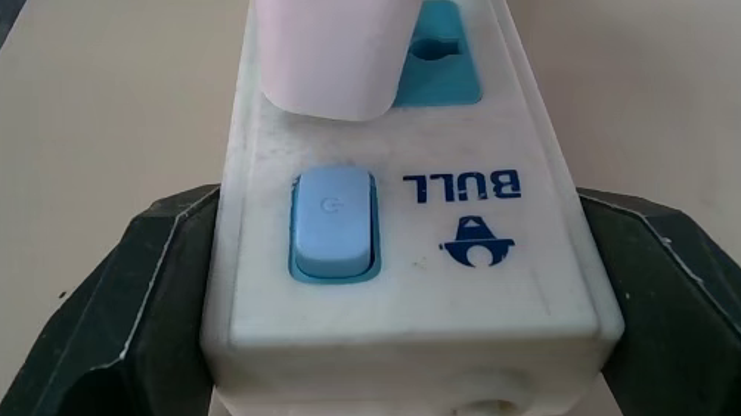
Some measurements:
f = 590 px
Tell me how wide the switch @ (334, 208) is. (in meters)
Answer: Looks like 0.011 m.
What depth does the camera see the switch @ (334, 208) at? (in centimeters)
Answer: Estimated at 8.4 cm.
